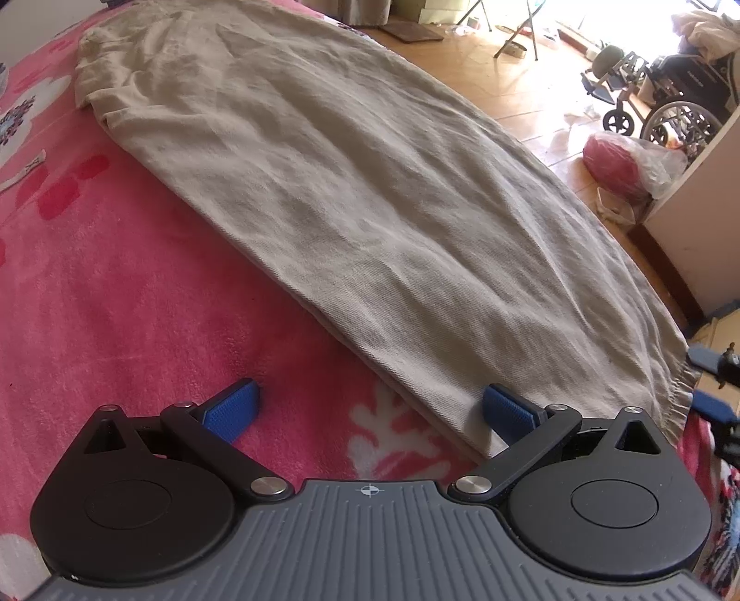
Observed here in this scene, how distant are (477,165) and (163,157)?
0.634 feet

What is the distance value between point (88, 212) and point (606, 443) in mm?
279

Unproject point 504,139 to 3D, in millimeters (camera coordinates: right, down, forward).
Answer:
(94, -117, 213)

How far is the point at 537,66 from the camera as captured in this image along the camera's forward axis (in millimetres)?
1437

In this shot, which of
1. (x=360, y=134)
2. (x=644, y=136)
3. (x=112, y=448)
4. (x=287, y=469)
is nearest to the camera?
(x=112, y=448)

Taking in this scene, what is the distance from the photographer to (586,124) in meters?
1.23

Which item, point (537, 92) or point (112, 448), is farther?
point (537, 92)

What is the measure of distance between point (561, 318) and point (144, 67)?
0.39m

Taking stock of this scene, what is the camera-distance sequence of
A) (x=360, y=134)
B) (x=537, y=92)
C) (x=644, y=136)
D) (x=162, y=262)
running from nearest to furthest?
1. (x=162, y=262)
2. (x=360, y=134)
3. (x=644, y=136)
4. (x=537, y=92)

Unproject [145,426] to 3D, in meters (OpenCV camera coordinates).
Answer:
(-0.064, 0.035, 0.078)

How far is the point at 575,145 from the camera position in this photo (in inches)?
43.89

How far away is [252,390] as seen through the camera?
0.13m

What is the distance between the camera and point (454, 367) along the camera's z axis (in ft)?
0.47

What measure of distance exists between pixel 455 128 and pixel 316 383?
0.602 ft

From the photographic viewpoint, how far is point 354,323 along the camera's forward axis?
141mm

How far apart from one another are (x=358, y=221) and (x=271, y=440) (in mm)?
109

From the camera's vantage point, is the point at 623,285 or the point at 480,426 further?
the point at 623,285

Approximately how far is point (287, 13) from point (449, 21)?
188.1cm

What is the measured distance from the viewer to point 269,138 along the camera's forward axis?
184 mm

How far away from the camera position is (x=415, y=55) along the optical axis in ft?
4.06

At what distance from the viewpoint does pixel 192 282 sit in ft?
0.51

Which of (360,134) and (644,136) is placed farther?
(644,136)

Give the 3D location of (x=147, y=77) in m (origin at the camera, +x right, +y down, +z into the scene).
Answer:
(-0.196, -0.198, 0.204)
